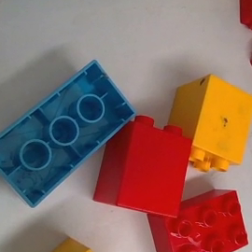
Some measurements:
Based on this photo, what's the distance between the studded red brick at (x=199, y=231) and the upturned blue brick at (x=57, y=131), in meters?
0.088 m
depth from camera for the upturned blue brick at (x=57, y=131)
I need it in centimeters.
16.4 cm
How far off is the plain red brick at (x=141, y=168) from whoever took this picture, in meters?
0.163 m
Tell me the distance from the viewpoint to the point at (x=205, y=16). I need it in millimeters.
227 mm
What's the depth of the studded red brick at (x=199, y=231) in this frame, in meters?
0.185 m
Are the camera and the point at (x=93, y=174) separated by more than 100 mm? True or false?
true
